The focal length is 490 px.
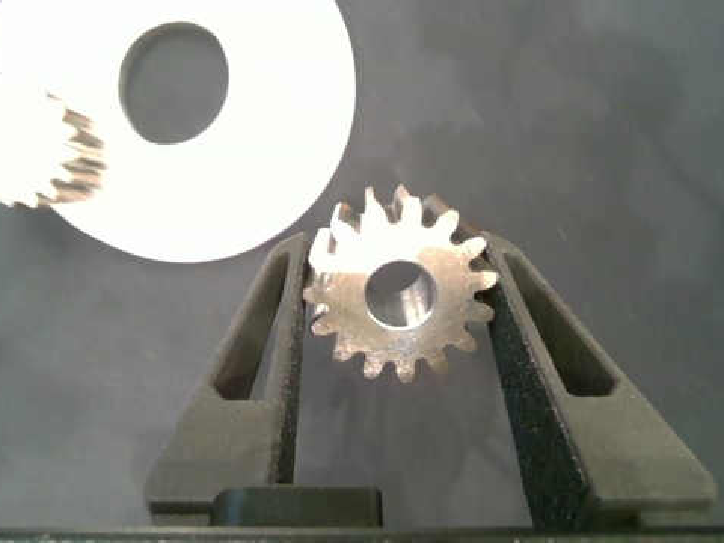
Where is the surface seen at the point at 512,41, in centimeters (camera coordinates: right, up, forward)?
(5.9, 9.0, 19.3)

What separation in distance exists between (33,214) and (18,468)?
112mm

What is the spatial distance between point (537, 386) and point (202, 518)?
2.15 inches

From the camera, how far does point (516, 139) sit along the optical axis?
0.644ft

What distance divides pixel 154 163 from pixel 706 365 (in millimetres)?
239

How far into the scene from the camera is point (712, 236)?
0.660 feet

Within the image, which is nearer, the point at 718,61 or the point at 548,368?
the point at 548,368

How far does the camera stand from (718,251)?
0.662 ft

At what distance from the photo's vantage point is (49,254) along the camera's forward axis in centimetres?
20.0

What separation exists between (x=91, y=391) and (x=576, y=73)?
0.785ft

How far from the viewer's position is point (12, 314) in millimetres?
202

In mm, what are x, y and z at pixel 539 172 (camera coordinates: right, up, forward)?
(71, 40, 198)

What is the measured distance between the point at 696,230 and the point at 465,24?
124 millimetres

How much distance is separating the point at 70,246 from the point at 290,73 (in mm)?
116

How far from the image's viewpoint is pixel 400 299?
0.117 metres

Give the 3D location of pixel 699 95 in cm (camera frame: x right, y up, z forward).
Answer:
(13.2, 6.9, 19.5)

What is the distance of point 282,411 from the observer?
72 millimetres

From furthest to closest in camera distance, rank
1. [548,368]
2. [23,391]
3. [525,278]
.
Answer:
[23,391] → [525,278] → [548,368]

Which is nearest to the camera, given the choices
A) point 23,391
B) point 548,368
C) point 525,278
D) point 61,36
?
point 548,368

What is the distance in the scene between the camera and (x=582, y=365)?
0.086 metres

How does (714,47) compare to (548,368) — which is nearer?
(548,368)

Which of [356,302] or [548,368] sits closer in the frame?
[548,368]

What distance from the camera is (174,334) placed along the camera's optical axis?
0.203 metres
